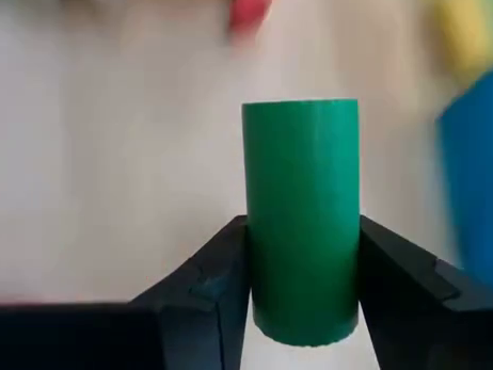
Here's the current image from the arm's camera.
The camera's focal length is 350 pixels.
What is the true length of the green cylinder, not its size in pixels? Answer in a sentence. It's 0.059 metres long.
The green cylinder width? Answer in a sentence. It's about 0.028 metres across.
Find the distance between the green cylinder and the camera. Tell me briefly. Looks like 0.078 metres.
